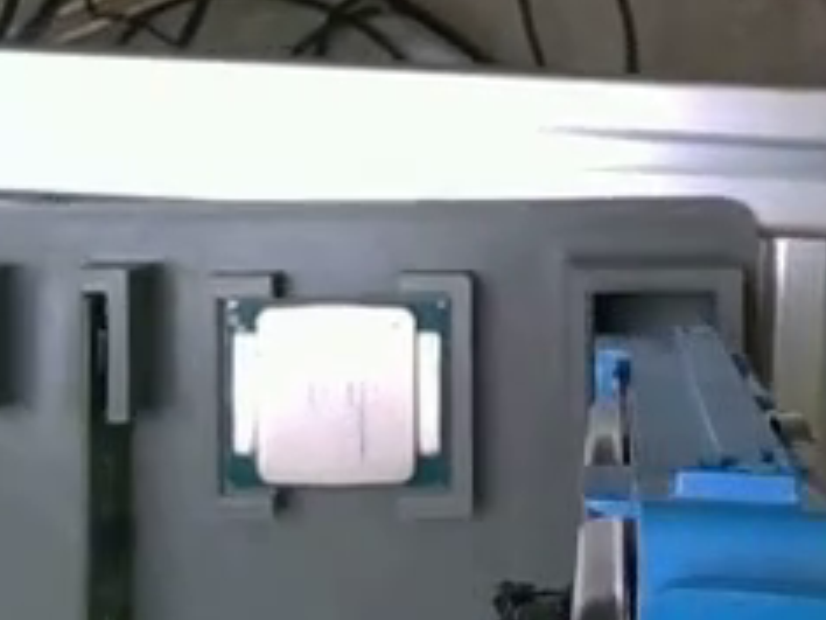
Give your best guess for how wide the square silver processor chip is. I need it in centimeters. Roughly is fine. Write numbers in words.
Answer:
Five centimetres.
please estimate depth for the square silver processor chip
I need it in centimeters. Roughly is fine. Write numbers in words.
Answer:
Thirty-two centimetres.
